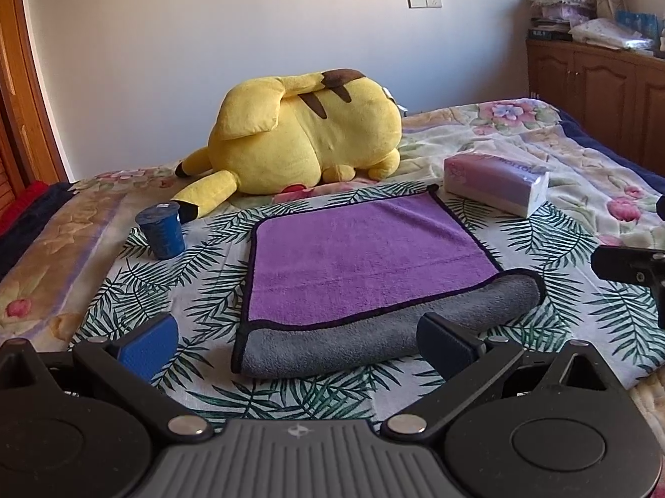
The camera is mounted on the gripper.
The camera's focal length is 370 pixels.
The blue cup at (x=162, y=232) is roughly two inches across.
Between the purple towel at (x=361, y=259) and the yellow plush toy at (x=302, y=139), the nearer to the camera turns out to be the purple towel.
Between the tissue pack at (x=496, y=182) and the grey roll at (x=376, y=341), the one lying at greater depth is the tissue pack.
